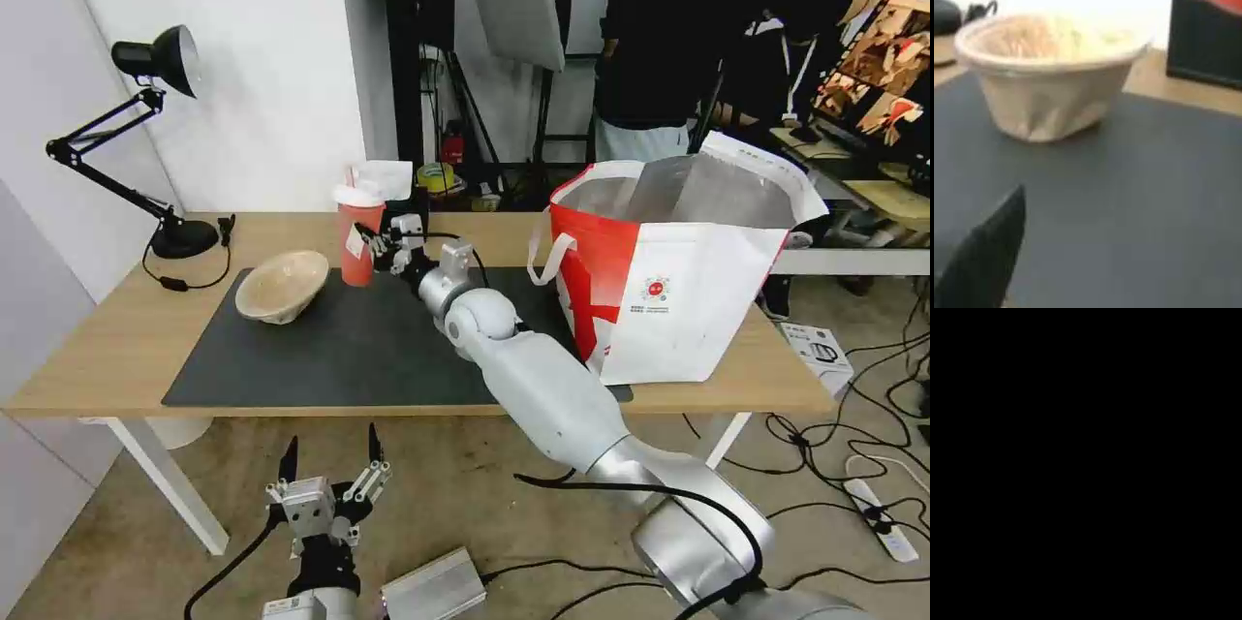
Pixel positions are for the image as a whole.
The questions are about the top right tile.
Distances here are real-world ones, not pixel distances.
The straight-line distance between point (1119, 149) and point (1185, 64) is twenty-six centimetres.
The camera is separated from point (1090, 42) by fifty-nine centimetres.
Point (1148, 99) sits sixty-four centimetres from the camera.
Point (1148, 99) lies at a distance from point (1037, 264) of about thirty-three centimetres.
